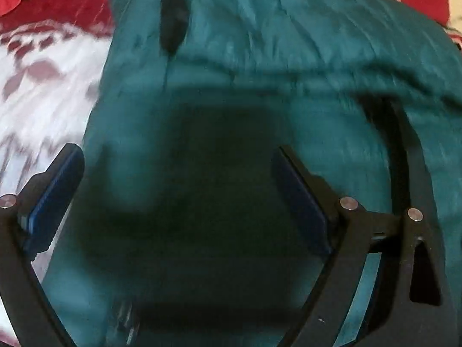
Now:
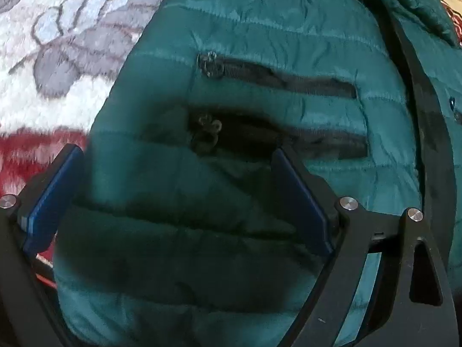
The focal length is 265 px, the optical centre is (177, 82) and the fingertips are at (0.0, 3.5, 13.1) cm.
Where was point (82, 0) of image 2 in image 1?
[1, 163]
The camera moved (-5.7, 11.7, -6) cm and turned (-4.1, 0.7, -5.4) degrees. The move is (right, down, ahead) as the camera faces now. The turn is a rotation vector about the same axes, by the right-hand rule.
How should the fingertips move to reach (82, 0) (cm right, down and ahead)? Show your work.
Same point in image 1: (1, 163)
Lens distortion: too large to triangulate
Depth by eye ~ 23.5 cm
Right of the camera ~ -9.2 cm
Down from the camera ~ -7.9 cm
From the fingertips = (right, down, depth) - fingertips = (-9.2, -7.9, 23.5) - (0.0, 3.5, 13.1) = (-9.2, -11.4, 10.4) cm
Between the fingers? no
